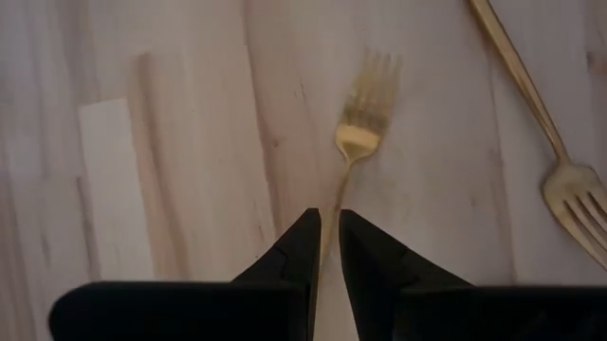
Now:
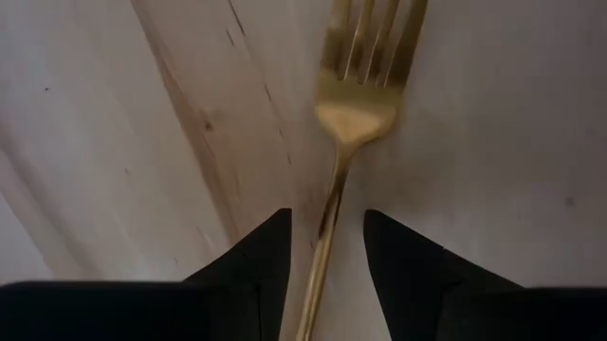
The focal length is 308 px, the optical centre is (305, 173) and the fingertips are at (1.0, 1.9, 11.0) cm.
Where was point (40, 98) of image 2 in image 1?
[187, 115]
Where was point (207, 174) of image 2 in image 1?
[269, 172]
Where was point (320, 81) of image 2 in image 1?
[339, 123]
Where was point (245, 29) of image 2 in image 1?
[304, 92]
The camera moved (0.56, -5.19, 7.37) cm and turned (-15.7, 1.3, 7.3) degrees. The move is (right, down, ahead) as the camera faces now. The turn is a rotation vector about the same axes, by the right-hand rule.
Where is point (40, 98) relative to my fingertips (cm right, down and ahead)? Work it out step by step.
In image 1: (187, 115)
Lens distortion: small
Without the rotation = (187, 115) rotated by (15.7, -1.3, -7.3) degrees = (155, 38)
Disparity in x = 155 - 40 = 115 px
Pixels from centre = 155 - 305 = -150 px
Depth = (focal length * move right - pixels from centre * move ahead) / disparity = (308 * 0.56 - (-150) * 7.37) / 115 = (172.48 - (-1105.5)) / 115 = 1277.98 / 115 = 11.1 cm
Right of the camera = (x - centre x) * depth / focal length = (40 - 305) * 11.1 / 308 = -9.6 cm
Down from the camera = (y - centre y) * depth / focal length = (98 - 173) * 11.1 / 308 = -2.7 cm
Offset = (right, down, depth) - fingertips = (-9.6, -2.7, 11.1) - (1.0, 1.9, 11.0) = (-10.6, -4.6, 0.1) cm
Would closing now pinch that exact spot? no
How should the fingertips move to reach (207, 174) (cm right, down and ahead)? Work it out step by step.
In image 1: (269, 172)
Lens distortion: small
Without the rotation = (269, 172) rotated by (15.7, -1.3, -7.3) degrees = (255, 91)
Disparity in y = 91 - 174 = -83 px
Pixels from centre = 91 - 173 = -82 px
Depth = (focal length * move down - pixels from centre * move ahead) / disparity = (308 * (-5.19) - (-82) * 7.37) / (-83) = (-1598.52 - (-604.34)) / (-83) = -994.18 / (-83) = 12.0 cm
Right of the camera = (x - centre x) * depth / focal length = (207 - 305) * 12.0 / 308 = -3.8 cm
Down from the camera = (y - centre y) * depth / focal length = (174 - 173) * 12.0 / 308 = 0.0 cm
Offset = (right, down, depth) - fingertips = (-3.8, 0.0, 12.0) - (1.0, 1.9, 11.0) = (-4.8, -1.9, 1.0) cm
Would closing now pinch that exact spot? no
